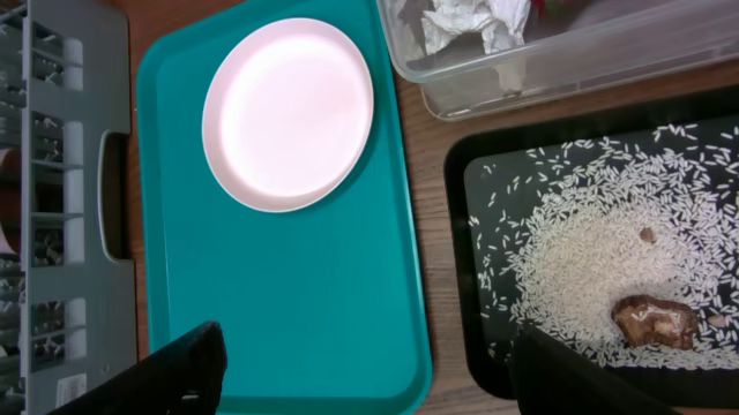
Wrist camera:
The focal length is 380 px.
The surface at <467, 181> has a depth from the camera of 30.8 cm.
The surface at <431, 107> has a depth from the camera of 31.9 cm.
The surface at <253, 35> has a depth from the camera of 36.6 cm.
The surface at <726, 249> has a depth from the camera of 24.5 cm.
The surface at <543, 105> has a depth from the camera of 29.2 cm.
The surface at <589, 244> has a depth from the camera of 27.3 cm.
